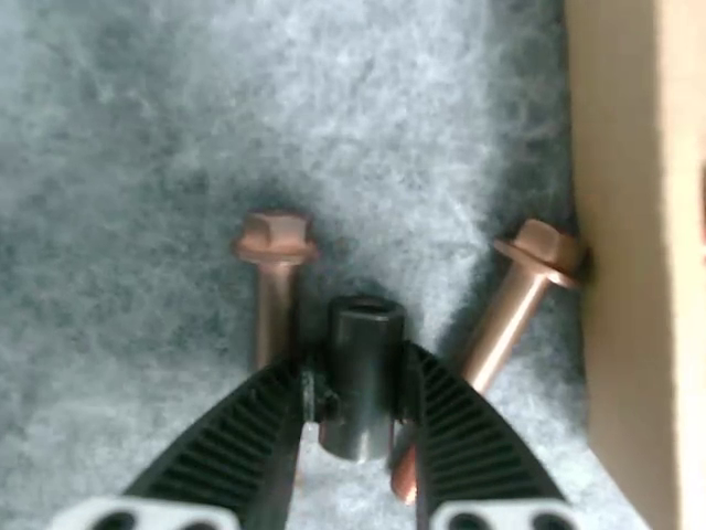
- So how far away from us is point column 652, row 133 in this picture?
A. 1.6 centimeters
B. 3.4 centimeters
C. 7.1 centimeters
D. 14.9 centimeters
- C
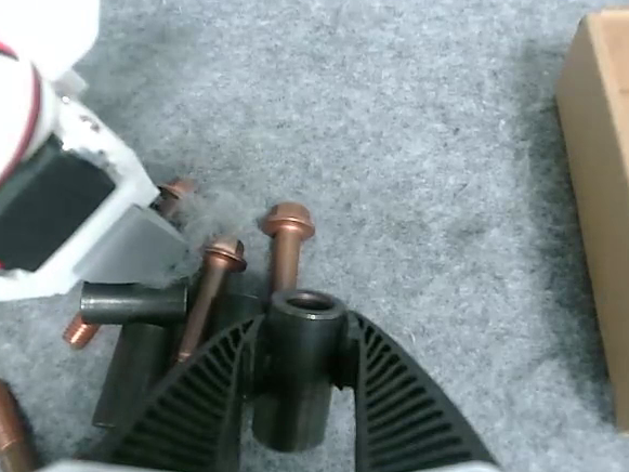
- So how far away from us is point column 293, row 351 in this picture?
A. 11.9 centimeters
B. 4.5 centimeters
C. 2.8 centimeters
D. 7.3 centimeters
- A
